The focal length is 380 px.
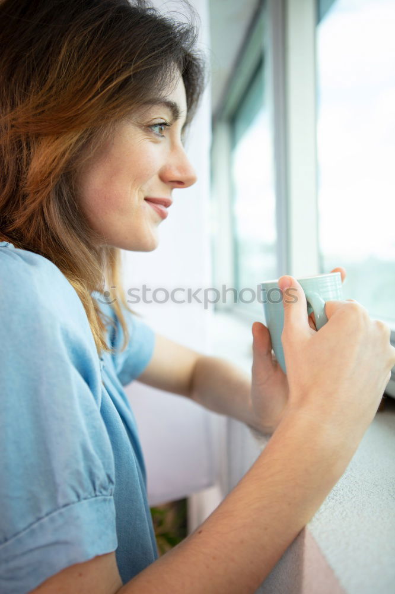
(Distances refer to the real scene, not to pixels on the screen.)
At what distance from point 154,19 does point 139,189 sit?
0.29 meters

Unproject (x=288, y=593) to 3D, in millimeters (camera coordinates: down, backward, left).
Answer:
(347, -443, -107)

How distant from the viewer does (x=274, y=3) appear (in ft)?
3.82

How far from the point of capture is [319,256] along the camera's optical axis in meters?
1.20

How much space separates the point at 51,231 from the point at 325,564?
552 mm

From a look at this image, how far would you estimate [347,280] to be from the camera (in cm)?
105

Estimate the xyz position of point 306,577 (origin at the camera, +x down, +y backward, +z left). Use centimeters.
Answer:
(30, -40, -12)

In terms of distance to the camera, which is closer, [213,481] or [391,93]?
[391,93]

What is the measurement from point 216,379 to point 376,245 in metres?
0.49

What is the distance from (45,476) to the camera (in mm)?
360

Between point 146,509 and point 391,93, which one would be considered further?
point 391,93

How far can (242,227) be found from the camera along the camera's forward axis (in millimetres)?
2166

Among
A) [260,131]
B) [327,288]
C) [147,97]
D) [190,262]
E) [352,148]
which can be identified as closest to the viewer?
[327,288]

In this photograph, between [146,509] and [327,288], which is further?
[146,509]

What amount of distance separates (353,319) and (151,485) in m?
0.99

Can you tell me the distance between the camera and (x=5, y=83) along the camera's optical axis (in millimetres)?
577

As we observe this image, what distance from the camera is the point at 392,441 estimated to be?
1.95 feet

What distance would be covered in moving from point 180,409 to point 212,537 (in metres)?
0.82

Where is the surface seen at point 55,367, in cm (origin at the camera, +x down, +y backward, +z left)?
(7, -38, 14)

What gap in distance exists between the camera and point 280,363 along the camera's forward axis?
1.83ft

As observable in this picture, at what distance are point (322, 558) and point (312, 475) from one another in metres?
0.08

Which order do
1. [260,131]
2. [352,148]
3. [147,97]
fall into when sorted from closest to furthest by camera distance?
[147,97] < [352,148] < [260,131]

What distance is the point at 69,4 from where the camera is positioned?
1.95 feet
